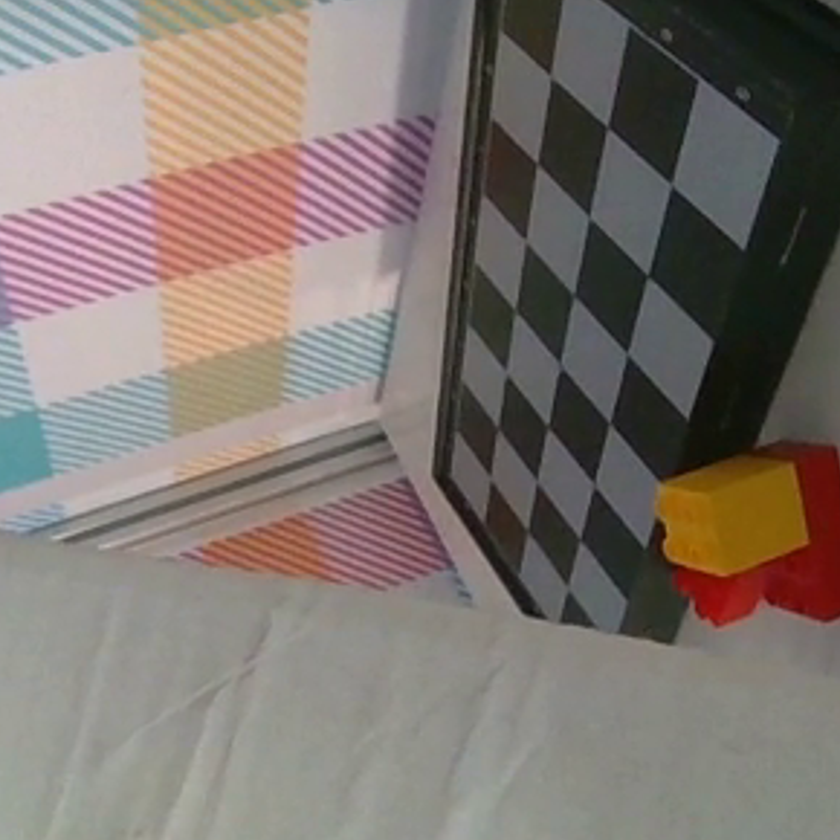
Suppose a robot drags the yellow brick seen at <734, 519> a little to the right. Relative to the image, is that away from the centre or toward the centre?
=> away from the centre
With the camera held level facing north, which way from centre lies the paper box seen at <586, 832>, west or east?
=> east
